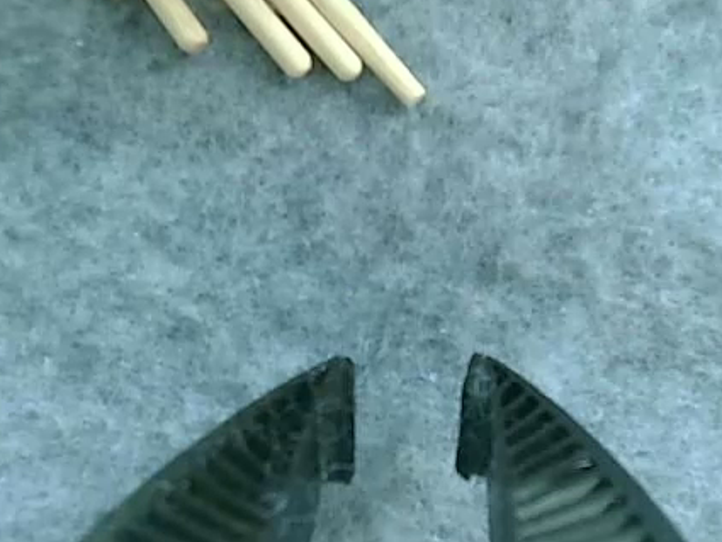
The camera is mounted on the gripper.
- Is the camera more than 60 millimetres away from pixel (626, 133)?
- yep
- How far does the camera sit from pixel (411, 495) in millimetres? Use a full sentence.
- Along the camera's viewing axis, pixel (411, 495) is 136 millimetres out.
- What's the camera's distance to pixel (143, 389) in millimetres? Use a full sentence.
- Along the camera's viewing axis, pixel (143, 389) is 138 millimetres out.
